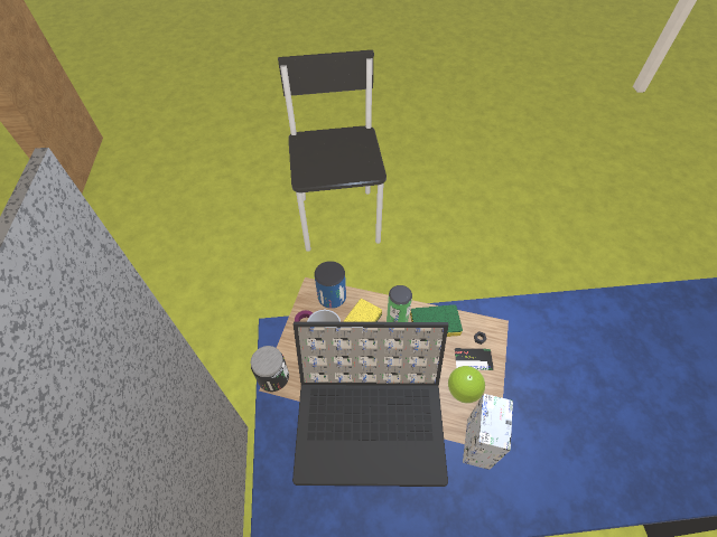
Checking: how far is the card at (474, 358) from my camera right now? A rough figure will do. Don't use digits. -> One thousand forty-one millimetres.
If you measured straight from the card at (474, 358) to the can at (331, 284) with a ruler, what would you get? A rough figure will do. Don't use digits. -> Three hundred eighty millimetres.
Estimate the distance from the camera to the jar at (269, 368). A rough figure will do. Don't use digits. -> Nine hundred twenty-eight millimetres.
Which of these is closer to the viewer: the box at (489, 432) or the spot at pixel (361, 293)? -> The box at (489, 432).
Please tell me whether the can at (331, 284) or the spot at pixel (357, 79) is farther from the camera. -> The spot at pixel (357, 79).
What depth does the camera see the spot at pixel (406, 439) at? A rough figure will do. Don't use digits. -> Nine hundred twenty-four millimetres.
